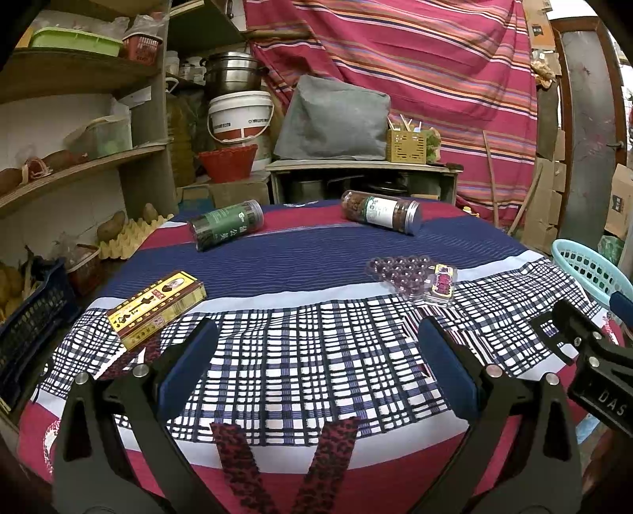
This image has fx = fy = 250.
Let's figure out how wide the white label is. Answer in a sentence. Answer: To grasp the white label, the gripper must open about 4.9 centimetres.
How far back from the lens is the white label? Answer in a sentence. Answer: The depth at the white label is 40.2 centimetres.
